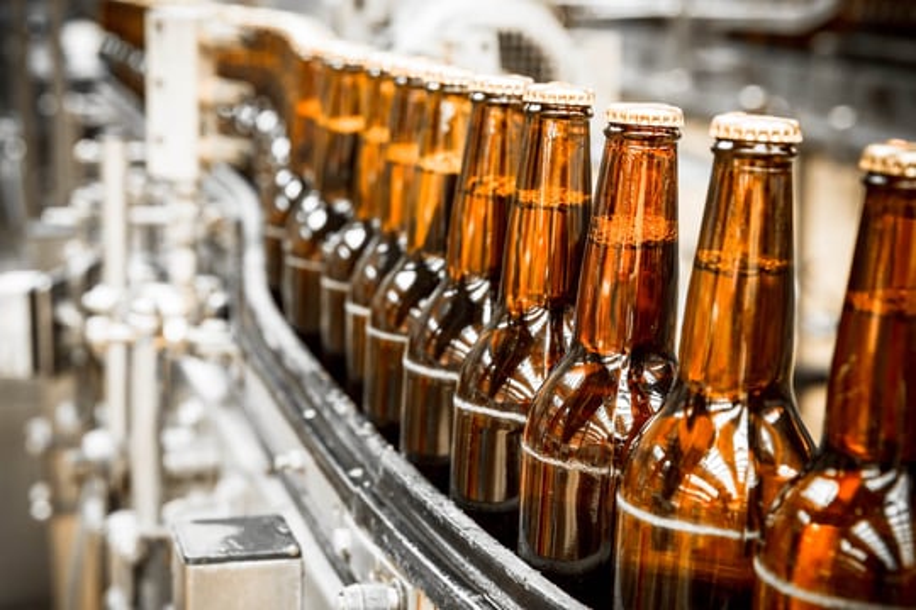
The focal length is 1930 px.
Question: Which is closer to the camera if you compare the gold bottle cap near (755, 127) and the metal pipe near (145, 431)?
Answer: The gold bottle cap

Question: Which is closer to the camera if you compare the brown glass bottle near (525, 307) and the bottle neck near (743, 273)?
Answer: The bottle neck

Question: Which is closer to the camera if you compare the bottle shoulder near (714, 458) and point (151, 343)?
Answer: The bottle shoulder near (714, 458)

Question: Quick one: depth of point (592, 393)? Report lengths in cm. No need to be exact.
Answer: About 76 centimeters

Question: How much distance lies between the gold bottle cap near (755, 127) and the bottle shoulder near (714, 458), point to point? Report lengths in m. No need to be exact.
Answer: About 0.12 meters

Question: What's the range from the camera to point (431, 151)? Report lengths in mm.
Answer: About 929 millimeters

